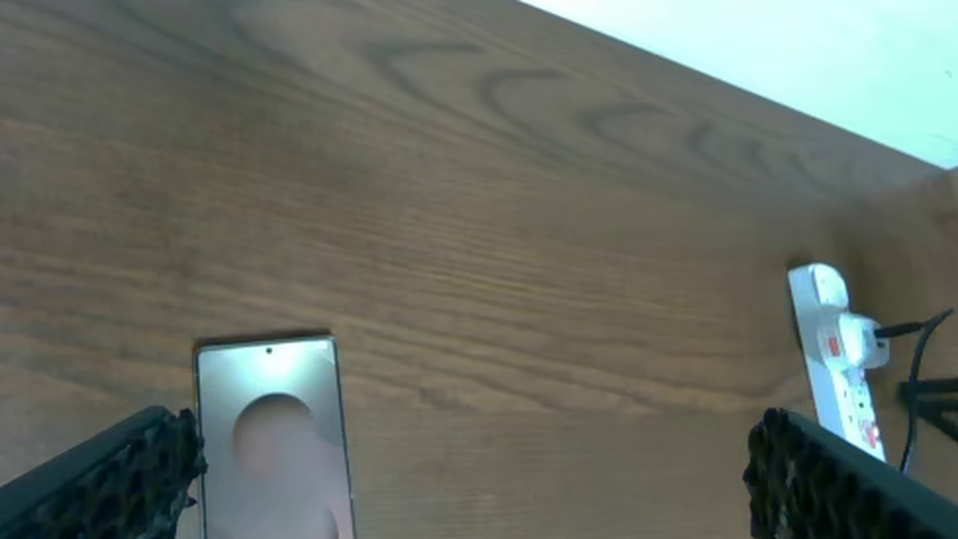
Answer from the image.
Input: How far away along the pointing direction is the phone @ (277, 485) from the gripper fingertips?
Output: The phone @ (277, 485): 6.6 inches.
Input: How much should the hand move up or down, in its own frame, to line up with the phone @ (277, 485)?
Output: Move 7.9 inches down.
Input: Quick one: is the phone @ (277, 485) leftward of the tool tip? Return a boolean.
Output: True
